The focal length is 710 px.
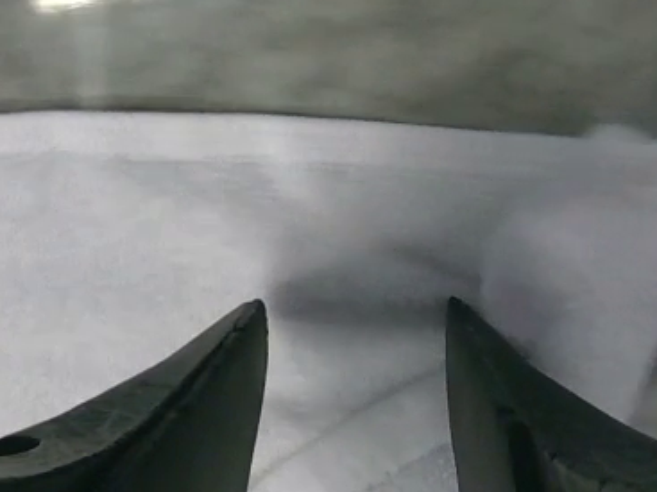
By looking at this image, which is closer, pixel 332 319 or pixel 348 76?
pixel 348 76

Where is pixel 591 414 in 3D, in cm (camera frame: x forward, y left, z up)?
(8.7, -3.3, -2.1)

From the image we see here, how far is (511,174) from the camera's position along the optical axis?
0.133m

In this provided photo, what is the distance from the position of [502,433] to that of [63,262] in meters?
0.125

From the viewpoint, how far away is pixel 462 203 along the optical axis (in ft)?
0.453

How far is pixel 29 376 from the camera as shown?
0.629 feet

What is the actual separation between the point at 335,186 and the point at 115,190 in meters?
0.051

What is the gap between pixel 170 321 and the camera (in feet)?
0.560

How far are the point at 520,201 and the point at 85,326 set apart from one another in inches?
4.36

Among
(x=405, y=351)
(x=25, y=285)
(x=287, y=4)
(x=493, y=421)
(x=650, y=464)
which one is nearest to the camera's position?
(x=650, y=464)

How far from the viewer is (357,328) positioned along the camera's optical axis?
157mm

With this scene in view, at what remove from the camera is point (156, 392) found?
3.85 inches

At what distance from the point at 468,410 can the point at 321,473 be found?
7.4 centimetres

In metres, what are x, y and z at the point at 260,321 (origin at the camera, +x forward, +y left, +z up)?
(0.142, 0.013, -0.015)

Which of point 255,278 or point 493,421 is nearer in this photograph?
point 493,421

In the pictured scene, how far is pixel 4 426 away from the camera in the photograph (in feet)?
0.656

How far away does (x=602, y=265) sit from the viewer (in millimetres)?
136

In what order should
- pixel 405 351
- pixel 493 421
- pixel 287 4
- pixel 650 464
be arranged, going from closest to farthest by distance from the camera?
pixel 650 464
pixel 493 421
pixel 287 4
pixel 405 351

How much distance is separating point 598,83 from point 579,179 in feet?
0.061

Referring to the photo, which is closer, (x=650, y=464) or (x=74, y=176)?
(x=650, y=464)

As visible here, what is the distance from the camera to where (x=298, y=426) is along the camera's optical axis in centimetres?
17.4

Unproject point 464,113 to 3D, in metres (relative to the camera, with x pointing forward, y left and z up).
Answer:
(0.131, -0.026, 0.025)

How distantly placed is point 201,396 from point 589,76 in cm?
8.5
